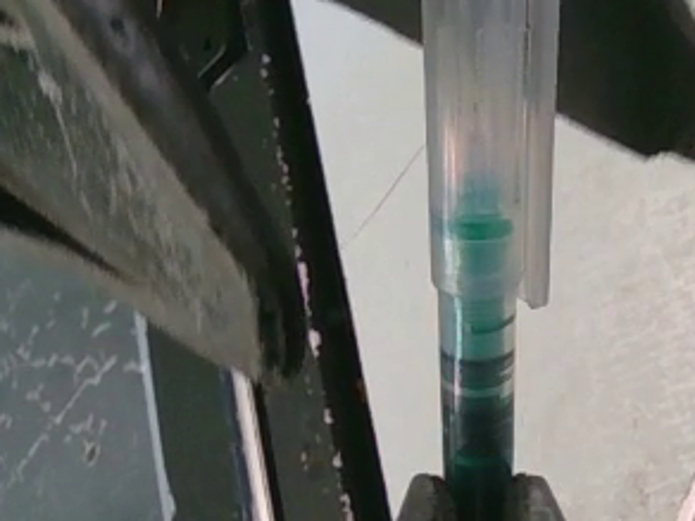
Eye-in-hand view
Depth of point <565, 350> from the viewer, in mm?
310 millimeters
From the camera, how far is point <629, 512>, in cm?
28.5 centimeters
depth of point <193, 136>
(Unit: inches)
3.6 inches
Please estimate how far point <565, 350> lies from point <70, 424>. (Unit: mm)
332 millimeters
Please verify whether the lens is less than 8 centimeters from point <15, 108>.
No
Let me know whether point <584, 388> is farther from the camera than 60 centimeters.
No
